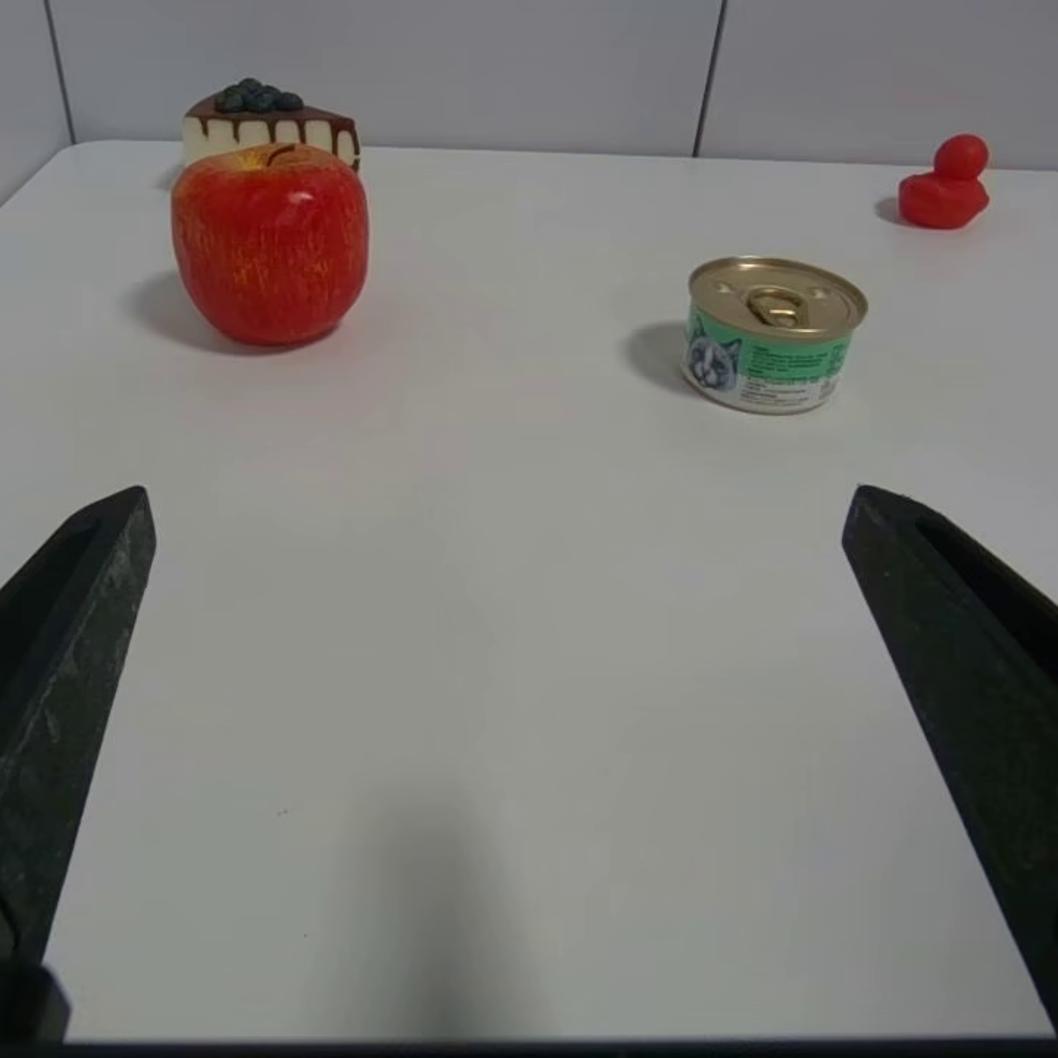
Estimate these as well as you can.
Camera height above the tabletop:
7.8 inches
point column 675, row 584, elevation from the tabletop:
0.0 inches
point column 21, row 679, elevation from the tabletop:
5.2 inches
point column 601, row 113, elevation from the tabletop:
0.9 inches
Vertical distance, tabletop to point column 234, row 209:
2.5 inches
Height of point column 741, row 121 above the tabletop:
0.8 inches
